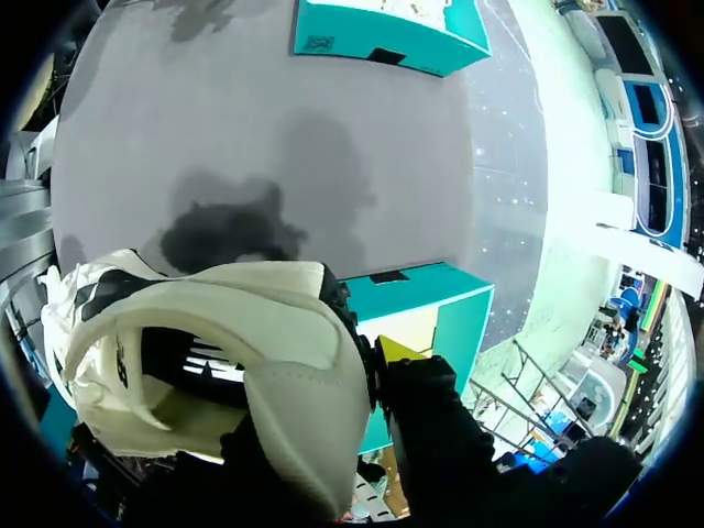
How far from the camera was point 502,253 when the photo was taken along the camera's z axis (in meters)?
0.519

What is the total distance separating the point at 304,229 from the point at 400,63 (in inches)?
13.80

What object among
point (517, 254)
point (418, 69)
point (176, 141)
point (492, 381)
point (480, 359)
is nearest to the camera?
point (176, 141)

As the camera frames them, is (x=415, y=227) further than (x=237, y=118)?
Yes

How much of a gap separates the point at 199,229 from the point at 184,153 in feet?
0.417

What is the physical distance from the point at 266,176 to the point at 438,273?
330mm

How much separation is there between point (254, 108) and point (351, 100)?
156mm

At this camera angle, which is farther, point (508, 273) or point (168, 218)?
point (508, 273)

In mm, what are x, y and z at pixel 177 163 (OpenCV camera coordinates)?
(-282, -142, 266)

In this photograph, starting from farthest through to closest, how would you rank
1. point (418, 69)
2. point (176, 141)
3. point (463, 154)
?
point (463, 154) > point (418, 69) > point (176, 141)

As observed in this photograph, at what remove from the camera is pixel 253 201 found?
324mm

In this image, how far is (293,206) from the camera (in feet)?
1.133

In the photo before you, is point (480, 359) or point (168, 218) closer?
point (168, 218)

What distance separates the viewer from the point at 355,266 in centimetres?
40.2

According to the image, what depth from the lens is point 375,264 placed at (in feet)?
1.355

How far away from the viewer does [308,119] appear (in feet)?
1.032

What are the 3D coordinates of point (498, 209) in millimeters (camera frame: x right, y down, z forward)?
(342, -106, 480)

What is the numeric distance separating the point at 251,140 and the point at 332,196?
0.159 meters

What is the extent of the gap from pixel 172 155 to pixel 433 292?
1.522 feet

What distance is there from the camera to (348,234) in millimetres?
384

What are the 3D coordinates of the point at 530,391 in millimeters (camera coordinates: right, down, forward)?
(3447, 2730, 3036)

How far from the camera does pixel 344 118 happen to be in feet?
1.085

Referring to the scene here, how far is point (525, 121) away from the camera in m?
0.447
